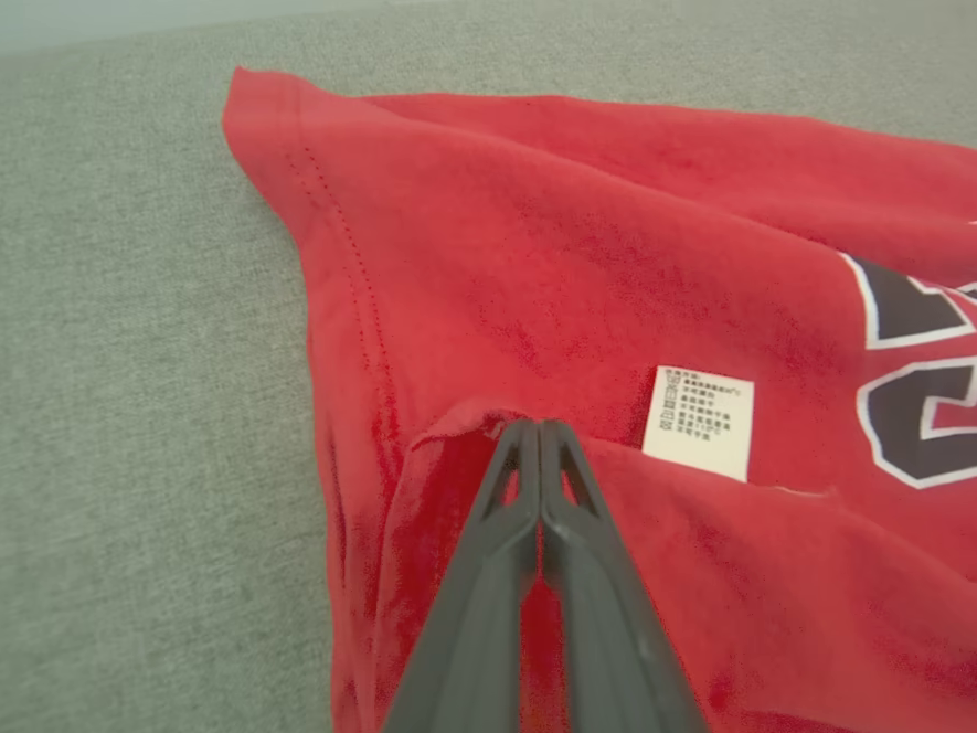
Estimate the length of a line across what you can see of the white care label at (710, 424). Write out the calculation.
True size ≈ 2.5 cm
Opposite edges: (649, 412), (751, 432)
Apparent size = √((751 - 649)² + (432 - 412)²) = 104 px
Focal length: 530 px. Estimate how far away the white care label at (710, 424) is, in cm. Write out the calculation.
Distance from the camera = focal length × true size / apparent size = 530 × 2.5 / 104 = 12.7 cm
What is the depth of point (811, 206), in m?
0.158
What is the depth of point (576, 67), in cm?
20.5
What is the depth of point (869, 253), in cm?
15.3
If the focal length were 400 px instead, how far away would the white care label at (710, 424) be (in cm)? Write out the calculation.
Distance from the camera = focal length × true size / apparent size = 400 × 2.5 / 104 = 9.6 cm
